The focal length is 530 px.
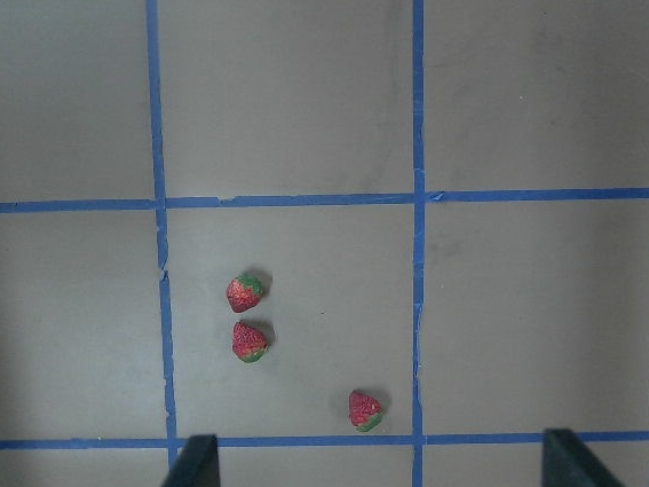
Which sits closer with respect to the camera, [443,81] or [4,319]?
[443,81]

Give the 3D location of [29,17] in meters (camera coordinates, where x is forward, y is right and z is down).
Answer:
(0.494, -0.270, -0.207)

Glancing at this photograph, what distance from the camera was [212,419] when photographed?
52.2cm

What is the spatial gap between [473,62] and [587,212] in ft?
0.578

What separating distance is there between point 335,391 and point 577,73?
14.71 inches

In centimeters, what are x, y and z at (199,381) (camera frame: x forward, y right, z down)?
(51.9, -12.2, 13.4)

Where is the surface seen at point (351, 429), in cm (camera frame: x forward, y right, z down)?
(51.9, 2.7, 18.3)

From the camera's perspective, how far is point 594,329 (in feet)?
1.650

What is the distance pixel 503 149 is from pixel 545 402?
0.248 meters

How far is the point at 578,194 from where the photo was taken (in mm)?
493

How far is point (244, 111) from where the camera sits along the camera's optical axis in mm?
496

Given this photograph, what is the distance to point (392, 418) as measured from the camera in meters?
0.517

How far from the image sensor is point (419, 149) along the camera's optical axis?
49.4 cm

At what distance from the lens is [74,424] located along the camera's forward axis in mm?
527

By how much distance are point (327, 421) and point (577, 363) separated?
0.249 metres

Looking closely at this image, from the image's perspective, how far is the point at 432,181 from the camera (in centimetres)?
49.6

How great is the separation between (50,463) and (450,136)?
50.5 cm

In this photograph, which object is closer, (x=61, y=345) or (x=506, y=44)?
(x=506, y=44)

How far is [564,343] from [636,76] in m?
0.256

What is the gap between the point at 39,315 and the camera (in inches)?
20.38
